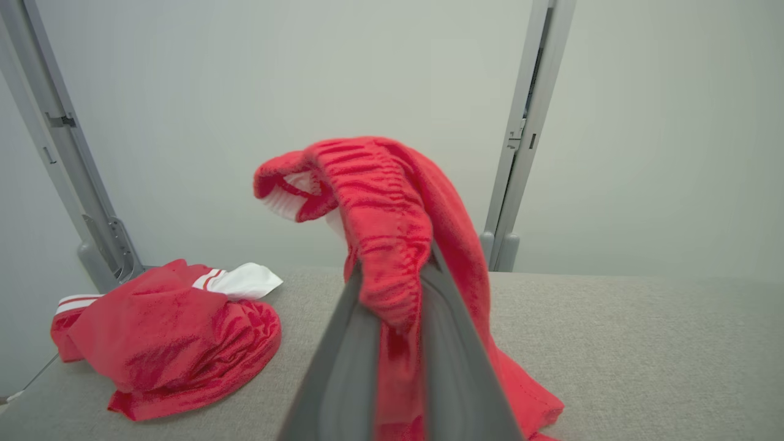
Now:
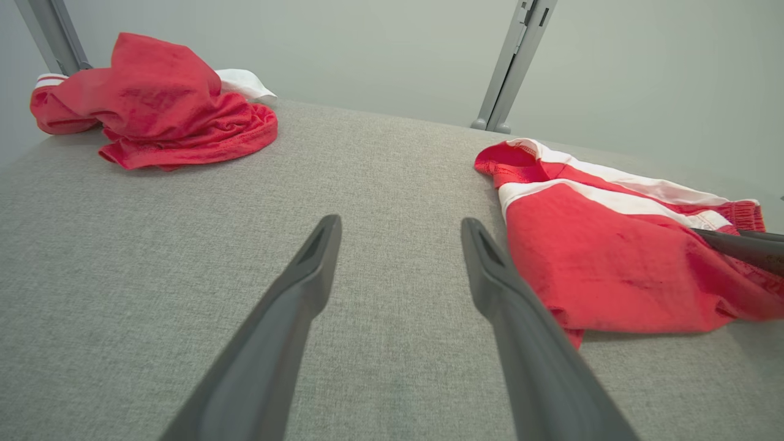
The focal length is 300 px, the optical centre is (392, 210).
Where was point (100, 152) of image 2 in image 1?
[109, 403]
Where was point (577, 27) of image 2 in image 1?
[567, 145]
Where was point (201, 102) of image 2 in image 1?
[204, 347]
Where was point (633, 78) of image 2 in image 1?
[633, 181]
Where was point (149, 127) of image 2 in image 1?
[154, 382]
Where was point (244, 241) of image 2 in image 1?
out of view
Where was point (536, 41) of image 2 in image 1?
[529, 162]
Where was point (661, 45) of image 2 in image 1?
[655, 149]
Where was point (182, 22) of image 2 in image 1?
[201, 178]
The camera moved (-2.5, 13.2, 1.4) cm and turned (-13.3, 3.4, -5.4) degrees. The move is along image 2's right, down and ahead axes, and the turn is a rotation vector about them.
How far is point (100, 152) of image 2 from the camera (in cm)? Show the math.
Same point in image 1: (109, 403)
Lens distortion: too large to triangulate
Depth by eye ~ 23.0 cm
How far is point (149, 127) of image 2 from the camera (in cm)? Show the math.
Same point in image 1: (154, 382)
Lens distortion: too large to triangulate
Depth by eye ~ 23.1 cm
